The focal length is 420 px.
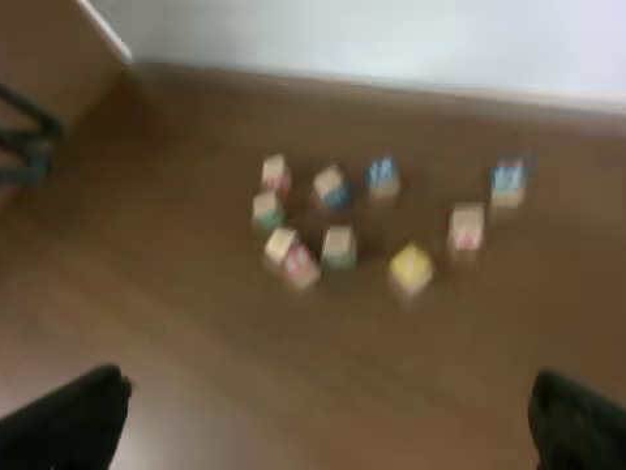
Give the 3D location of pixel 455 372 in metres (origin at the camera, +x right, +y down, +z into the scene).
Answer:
(0.133, 0.128, 0.389)

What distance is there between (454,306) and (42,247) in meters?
0.676

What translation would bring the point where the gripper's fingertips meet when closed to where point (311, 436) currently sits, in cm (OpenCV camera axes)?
(-0.5, 16.0, 31.2)

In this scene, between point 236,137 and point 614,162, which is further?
point 236,137

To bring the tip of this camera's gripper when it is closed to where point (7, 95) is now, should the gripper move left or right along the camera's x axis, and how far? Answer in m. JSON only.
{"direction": "left", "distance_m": 0.258}

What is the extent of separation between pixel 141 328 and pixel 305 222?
0.254 m

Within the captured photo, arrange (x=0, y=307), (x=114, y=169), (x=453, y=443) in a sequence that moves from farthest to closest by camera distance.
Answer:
(x=114, y=169) > (x=0, y=307) > (x=453, y=443)

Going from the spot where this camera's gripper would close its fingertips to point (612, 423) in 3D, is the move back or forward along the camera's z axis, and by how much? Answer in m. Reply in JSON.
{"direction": "back", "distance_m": 0.027}

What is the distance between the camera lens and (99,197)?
743 millimetres

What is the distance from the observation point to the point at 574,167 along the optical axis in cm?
44.9

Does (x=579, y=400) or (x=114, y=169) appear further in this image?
(x=114, y=169)

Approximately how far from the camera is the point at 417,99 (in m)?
0.588

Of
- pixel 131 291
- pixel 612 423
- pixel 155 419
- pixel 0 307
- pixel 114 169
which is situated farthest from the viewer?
pixel 114 169

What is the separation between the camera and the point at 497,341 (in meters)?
0.389

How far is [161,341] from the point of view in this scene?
0.532m

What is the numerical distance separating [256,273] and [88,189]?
430mm

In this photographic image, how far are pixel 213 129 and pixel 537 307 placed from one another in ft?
1.853

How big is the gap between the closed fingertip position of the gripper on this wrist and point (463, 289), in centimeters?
36.5

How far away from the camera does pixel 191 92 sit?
817mm

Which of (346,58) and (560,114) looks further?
(346,58)

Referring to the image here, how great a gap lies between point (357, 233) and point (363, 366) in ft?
0.522

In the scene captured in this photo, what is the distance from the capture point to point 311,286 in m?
0.494

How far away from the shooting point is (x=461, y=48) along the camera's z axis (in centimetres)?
50.9

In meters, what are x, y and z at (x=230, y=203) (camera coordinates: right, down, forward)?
(-0.119, -0.046, 0.618)

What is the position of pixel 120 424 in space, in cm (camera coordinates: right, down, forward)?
(-4.3, 4.2, 9.5)

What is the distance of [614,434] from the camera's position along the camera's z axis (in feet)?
0.219

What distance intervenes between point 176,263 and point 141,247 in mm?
83
